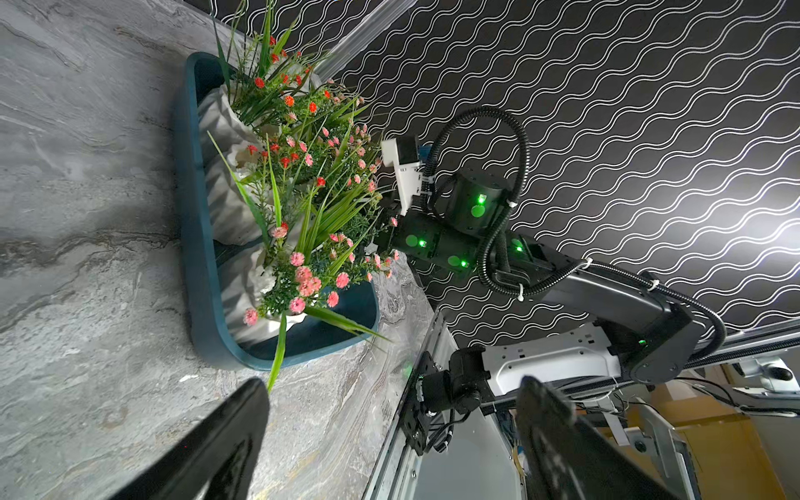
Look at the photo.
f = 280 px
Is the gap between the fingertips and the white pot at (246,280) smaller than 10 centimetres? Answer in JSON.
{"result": false}
